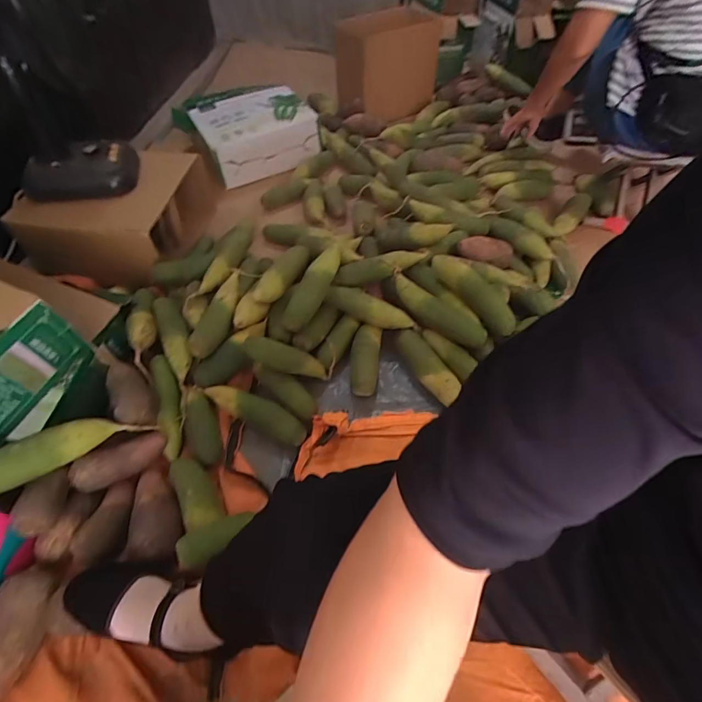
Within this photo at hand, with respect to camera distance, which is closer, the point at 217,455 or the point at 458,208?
the point at 217,455

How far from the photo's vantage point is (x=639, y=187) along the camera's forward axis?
3.978 feet

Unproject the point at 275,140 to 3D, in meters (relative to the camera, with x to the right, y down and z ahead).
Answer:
(-0.239, -0.668, 1.284)

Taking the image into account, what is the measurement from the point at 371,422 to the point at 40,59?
0.999 metres

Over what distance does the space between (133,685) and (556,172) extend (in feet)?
5.199

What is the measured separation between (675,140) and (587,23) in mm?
327

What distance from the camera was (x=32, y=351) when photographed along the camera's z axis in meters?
0.636

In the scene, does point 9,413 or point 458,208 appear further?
point 458,208

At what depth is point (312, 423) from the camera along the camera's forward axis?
0.765m

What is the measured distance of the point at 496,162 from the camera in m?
1.313

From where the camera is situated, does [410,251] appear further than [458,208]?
No

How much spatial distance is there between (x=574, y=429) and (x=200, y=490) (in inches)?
25.52

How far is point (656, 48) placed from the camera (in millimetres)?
862

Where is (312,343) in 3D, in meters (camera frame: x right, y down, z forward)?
(-0.080, -0.016, 0.834)

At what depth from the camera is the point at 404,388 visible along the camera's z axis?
2.747 ft

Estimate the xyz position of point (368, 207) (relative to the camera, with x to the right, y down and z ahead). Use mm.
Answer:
(54, -434, 1224)

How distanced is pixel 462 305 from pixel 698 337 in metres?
0.727

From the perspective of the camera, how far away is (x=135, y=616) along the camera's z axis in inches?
20.15

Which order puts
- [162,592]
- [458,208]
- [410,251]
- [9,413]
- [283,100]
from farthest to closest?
[283,100]
[458,208]
[410,251]
[9,413]
[162,592]

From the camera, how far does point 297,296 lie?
0.885 metres

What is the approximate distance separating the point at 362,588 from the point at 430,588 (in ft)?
0.096

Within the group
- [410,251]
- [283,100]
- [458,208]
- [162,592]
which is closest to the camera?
[162,592]

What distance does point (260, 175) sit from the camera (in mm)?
1325
